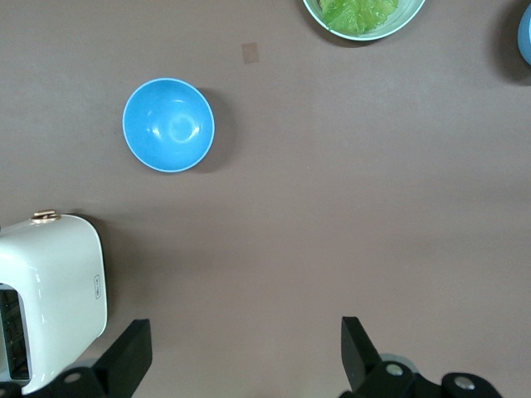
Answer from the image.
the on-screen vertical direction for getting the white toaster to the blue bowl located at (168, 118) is up
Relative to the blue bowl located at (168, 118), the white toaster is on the left in the image.
